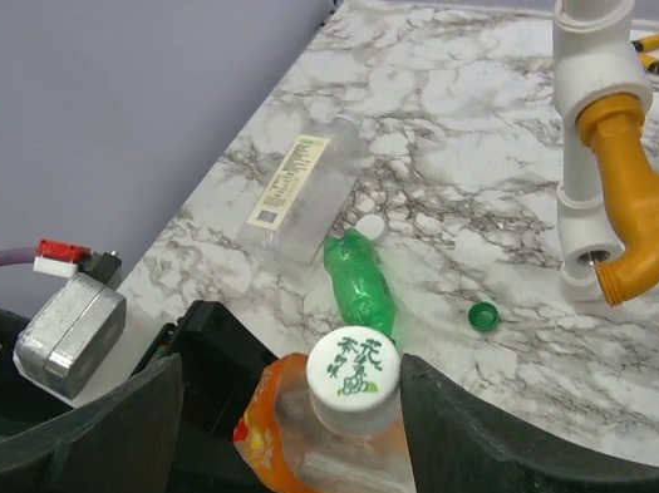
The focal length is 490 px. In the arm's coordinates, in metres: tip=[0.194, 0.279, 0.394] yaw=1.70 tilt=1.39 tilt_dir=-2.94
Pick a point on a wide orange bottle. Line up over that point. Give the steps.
Wide orange bottle: at (326, 467)
Going straight down, the gripper lands at: (296, 375)
Gap right in the image ≈ -0.009 m (measured in the arm's xy plane; from this camera angle, the point appears right of the landing spot)
Gap up in the image ≈ -0.019 m
Image right, in the arm's axes = (cos(yaw), sin(yaw)) = (cos(1.70), sin(1.70)) = (-0.129, 0.992)
Image up, in the arm's axes = (-sin(yaw), cos(yaw)) = (-0.992, -0.129)
Move = gap right · image right + gap up · image up = -0.009 · (-0.129, 0.992) + (-0.019) · (-0.992, -0.129) = (0.020, -0.006) m
New position = tip + move = (0.194, 0.279) + (0.020, -0.006) = (0.214, 0.273) m
Distance to move = √(0.020² + (-0.006)²) = 0.021 m
Already lined up (within 0.02 m)? 0.021 ≥ 0.02, so no
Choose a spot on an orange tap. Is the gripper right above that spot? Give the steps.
Orange tap: at (657, 210)
Going straight down, the gripper lands at: (296, 375)
Gap right in the image ≈ 0.131 m
Gap up in the image ≈ 0.076 m
Image right, in the arm's axes = (cos(yaw), sin(yaw)) = (cos(1.70), sin(1.70)) = (-0.129, 0.992)
Image up, in the arm's axes = (-sin(yaw), cos(yaw)) = (-0.992, -0.129)
Move = gap right · image right + gap up · image up = 0.131 · (-0.129, 0.992) + 0.076 · (-0.992, -0.129) = (-0.092, 0.120) m
New position = tip + move = (0.194, 0.279) + (-0.092, 0.120) = (0.102, 0.399) m
Distance to move = √((-0.092)² + 0.120²) = 0.151 m
Lined up (within 0.02 m)? 0.151 ≥ 0.02, so no
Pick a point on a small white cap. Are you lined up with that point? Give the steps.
Small white cap: at (355, 363)
Going straight down, the gripper lands at: (296, 375)
Gap right in the image ≈ 0.019 m
Gap up in the image ≈ 0.002 m
Image right, in the arm's axes = (cos(yaw), sin(yaw)) = (cos(1.70), sin(1.70)) = (-0.129, 0.992)
Image up, in the arm's axes = (-sin(yaw), cos(yaw)) = (-0.992, -0.129)
Move = gap right · image right + gap up · image up = 0.019 · (-0.129, 0.992) + 0.002 · (-0.992, -0.129) = (-0.004, 0.019) m
New position = tip + move = (0.194, 0.279) + (-0.004, 0.019) = (0.190, 0.298) m
Distance to move = √((-0.004)² + 0.019²) = 0.019 m
Lined up (within 0.02 m)? 0.019 < 0.02, so yes
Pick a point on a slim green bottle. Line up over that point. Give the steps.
Slim green bottle: at (363, 295)
Going straight down, the gripper lands at: (296, 375)
Gap right in the image ≈ -0.069 m (measured in the arm's xy plane; from this camera angle, the point appears right of the landing spot)
Gap up in the image ≈ 0.213 m
Image right, in the arm's axes = (cos(yaw), sin(yaw)) = (cos(1.70), sin(1.70)) = (-0.129, 0.992)
Image up, in the arm's axes = (-sin(yaw), cos(yaw)) = (-0.992, -0.129)
Move = gap right · image right + gap up · image up = -0.069 · (-0.129, 0.992) + 0.213 · (-0.992, -0.129) = (-0.202, -0.096) m
New position = tip + move = (0.194, 0.279) + (-0.202, -0.096) = (-0.008, 0.183) m
Distance to move = √((-0.202)² + (-0.096)²) = 0.224 m
Already lined up (within 0.02 m)? 0.224 ≥ 0.02, so no
